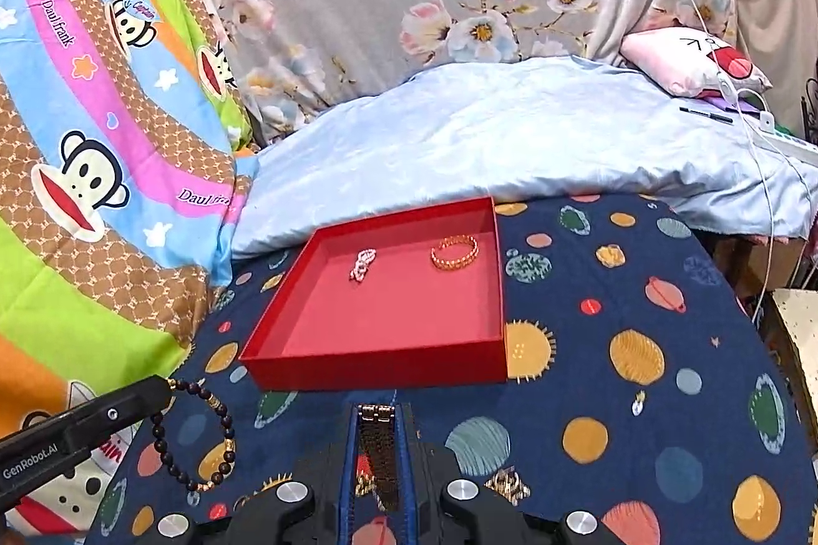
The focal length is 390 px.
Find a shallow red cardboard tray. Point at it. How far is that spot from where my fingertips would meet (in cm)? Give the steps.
Where the fingertips would meet: at (379, 429), depth: about 12.9 cm
Shallow red cardboard tray: at (417, 323), depth: about 38.5 cm
Forward = object depth - fingertip depth = 38.5 - 12.9 = 25.6 cm
Right of the fingertips: about 4.0 cm
Down from the fingertips: about -3.6 cm
Distance = sqrt(forward^2 + right^2 + down^2) = sqrt(25.6^2 + 4.0^2 + (-3.6)^2) = 26.2 cm
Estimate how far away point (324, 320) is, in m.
0.438
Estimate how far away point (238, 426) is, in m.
0.358
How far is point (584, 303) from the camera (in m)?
0.328
